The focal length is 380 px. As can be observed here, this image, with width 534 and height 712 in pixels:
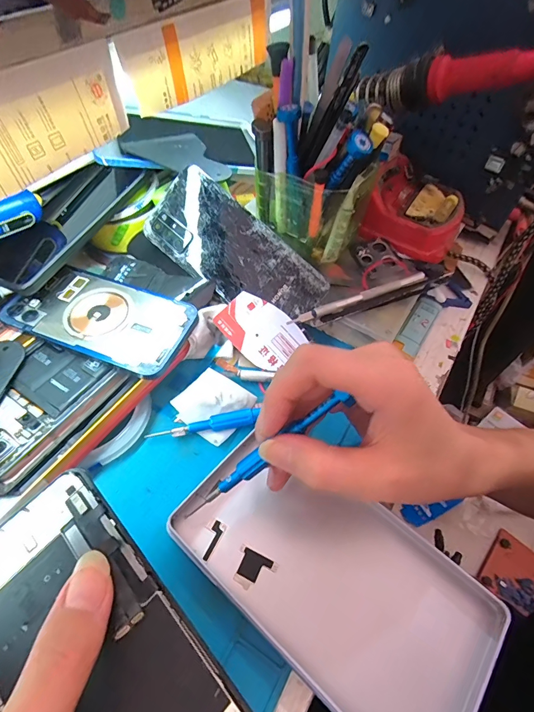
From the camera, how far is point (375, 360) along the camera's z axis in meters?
0.19

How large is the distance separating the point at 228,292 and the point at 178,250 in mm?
55

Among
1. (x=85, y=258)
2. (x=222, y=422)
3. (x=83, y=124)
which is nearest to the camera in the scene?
(x=83, y=124)

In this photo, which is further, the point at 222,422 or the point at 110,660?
the point at 222,422

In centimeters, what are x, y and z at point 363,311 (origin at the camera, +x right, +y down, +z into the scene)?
(8.0, -3.7, 31.1)

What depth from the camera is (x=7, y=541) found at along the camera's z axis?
173 mm

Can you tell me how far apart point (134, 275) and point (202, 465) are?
17.3 cm

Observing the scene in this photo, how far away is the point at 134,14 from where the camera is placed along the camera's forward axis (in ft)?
0.68

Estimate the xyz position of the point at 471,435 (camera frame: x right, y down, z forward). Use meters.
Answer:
(0.127, 0.049, 0.232)

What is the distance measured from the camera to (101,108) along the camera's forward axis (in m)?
0.21

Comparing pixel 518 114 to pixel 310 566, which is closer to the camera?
pixel 310 566

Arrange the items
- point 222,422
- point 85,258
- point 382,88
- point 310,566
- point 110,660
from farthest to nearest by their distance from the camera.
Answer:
point 85,258 > point 382,88 > point 222,422 > point 310,566 > point 110,660

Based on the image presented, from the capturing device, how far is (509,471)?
0.24 meters

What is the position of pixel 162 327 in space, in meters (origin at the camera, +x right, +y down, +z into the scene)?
(-0.079, -0.022, 0.283)

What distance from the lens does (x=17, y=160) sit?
0.612 ft

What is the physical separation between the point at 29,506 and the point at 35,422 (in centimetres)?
8.1

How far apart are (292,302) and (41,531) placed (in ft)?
0.73

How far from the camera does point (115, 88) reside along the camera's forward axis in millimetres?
220

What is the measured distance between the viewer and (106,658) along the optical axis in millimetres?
145

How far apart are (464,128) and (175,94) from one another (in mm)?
272

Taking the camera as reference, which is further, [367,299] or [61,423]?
[367,299]

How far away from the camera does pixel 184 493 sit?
250 millimetres

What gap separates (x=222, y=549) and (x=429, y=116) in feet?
1.35
